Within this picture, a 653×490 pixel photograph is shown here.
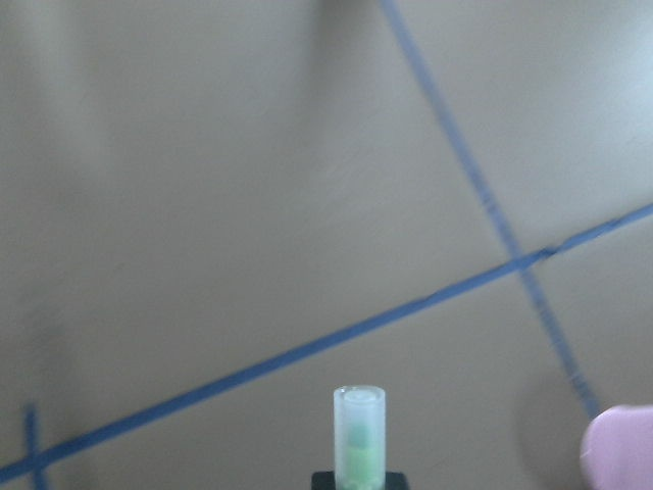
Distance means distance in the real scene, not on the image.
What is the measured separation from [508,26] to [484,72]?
0.076m

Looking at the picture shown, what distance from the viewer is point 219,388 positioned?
33.6cm

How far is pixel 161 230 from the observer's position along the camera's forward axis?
1.200ft

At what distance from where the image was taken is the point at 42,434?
0.306 metres

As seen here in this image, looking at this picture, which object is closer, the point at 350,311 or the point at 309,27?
the point at 350,311

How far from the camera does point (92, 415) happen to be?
1.034 ft

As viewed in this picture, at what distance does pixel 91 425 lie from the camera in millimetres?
314

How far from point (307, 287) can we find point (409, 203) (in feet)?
0.392

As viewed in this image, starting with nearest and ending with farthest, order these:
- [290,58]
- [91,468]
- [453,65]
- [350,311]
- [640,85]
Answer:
[91,468] → [350,311] → [290,58] → [453,65] → [640,85]

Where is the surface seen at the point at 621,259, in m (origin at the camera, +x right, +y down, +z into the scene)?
(0.273, 0.011, 0.438)

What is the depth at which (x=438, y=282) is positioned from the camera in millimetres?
395

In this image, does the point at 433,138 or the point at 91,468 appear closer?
the point at 91,468

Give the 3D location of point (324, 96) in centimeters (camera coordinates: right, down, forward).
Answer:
(-0.2, -13.9, 43.5)

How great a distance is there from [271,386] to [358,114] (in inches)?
9.85

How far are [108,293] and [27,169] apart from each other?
11.8 centimetres

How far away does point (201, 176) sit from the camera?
1.269 ft

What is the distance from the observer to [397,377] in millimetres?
363

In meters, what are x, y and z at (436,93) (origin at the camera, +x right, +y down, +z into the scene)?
(0.106, -0.150, 0.461)

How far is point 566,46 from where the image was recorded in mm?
516

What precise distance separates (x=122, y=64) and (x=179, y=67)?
0.152ft

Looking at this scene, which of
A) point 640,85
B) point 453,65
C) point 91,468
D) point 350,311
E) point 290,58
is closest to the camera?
point 91,468

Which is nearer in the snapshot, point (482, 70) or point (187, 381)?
point (187, 381)

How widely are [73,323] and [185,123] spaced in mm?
181
